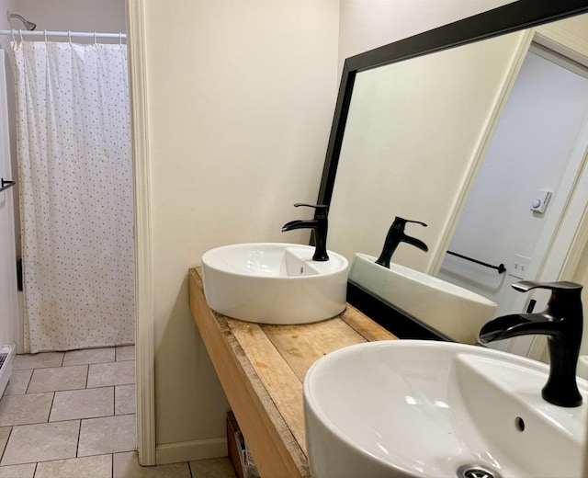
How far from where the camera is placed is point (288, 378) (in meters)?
1.03

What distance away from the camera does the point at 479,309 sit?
108 centimetres

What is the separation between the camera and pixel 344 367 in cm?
84

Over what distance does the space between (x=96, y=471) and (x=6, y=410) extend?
68 cm

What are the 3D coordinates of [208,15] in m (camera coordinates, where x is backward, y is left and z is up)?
(-1.65, 0.30, 0.78)

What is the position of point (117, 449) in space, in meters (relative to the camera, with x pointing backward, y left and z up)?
(-2.04, 0.76, -0.90)

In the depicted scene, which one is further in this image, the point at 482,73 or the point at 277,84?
the point at 277,84

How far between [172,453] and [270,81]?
5.12 feet

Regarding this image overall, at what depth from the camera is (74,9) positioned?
2.86 metres

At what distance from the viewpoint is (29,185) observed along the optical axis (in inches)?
104

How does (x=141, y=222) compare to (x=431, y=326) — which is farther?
(x=141, y=222)

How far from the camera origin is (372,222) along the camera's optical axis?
61.7 inches

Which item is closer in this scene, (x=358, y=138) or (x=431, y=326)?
(x=431, y=326)

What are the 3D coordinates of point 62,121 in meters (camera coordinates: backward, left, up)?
(-2.61, 1.28, 0.65)

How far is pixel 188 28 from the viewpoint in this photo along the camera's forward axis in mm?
1642

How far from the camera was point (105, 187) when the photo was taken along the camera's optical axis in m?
2.74

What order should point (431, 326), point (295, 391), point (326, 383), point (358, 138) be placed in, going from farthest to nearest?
point (358, 138)
point (431, 326)
point (295, 391)
point (326, 383)

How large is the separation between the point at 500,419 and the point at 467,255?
0.45 meters

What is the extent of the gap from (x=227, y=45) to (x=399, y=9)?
0.61 m

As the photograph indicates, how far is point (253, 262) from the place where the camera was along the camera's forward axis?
1.72 meters

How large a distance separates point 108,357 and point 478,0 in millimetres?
2630

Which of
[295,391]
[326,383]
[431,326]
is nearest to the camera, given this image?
[326,383]

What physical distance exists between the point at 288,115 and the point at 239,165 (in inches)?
10.7
